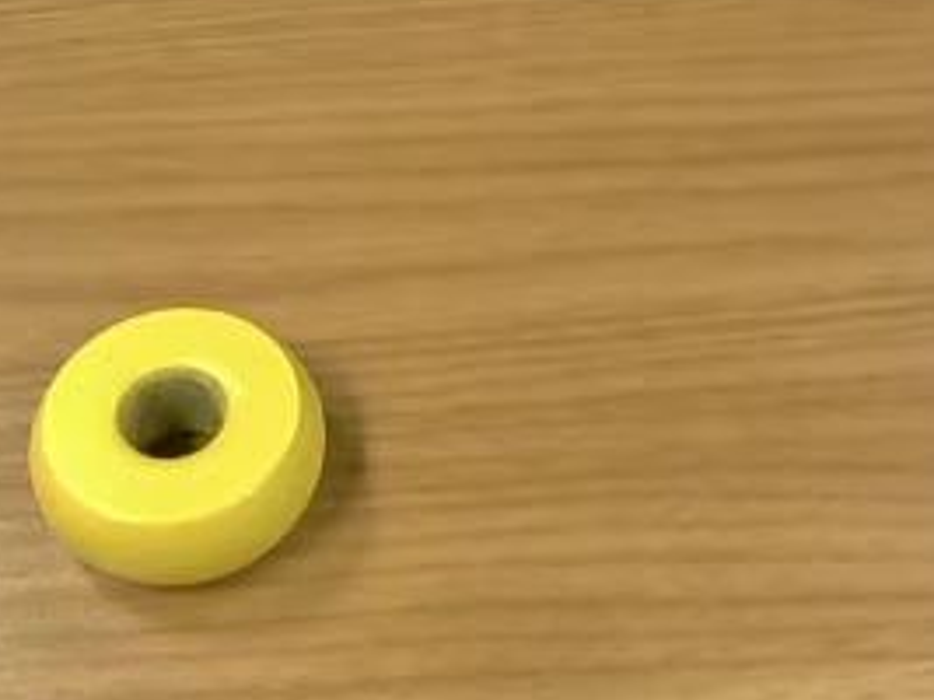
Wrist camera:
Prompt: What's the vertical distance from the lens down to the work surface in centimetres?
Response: 20.8 centimetres.

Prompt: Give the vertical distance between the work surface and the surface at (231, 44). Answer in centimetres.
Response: 0.0 centimetres.

